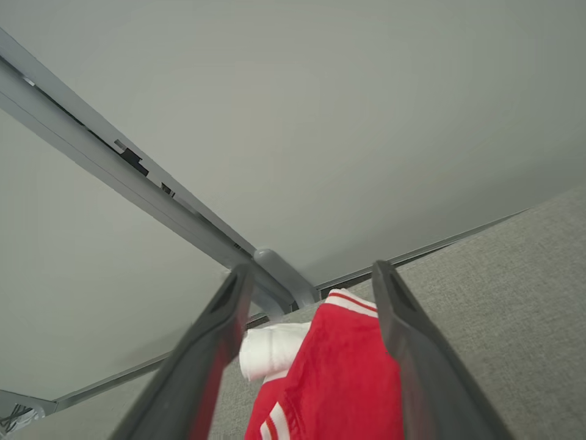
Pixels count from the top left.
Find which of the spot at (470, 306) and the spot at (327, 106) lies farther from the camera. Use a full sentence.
Of the spot at (470, 306) and the spot at (327, 106), the more remote from the camera is the spot at (327, 106).
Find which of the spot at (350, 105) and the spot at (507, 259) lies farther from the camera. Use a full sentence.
Of the spot at (350, 105) and the spot at (507, 259), the more remote from the camera is the spot at (350, 105).
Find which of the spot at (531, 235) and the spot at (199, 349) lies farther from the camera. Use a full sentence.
Of the spot at (531, 235) and the spot at (199, 349), the more remote from the camera is the spot at (531, 235).
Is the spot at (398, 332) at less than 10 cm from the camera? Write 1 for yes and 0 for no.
1
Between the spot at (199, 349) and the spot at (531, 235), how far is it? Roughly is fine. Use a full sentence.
From the spot at (531, 235) to the spot at (199, 349) it is 21 cm.
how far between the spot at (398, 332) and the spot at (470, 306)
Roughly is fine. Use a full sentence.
The vector from the spot at (398, 332) to the spot at (470, 306) has a length of 13 cm.
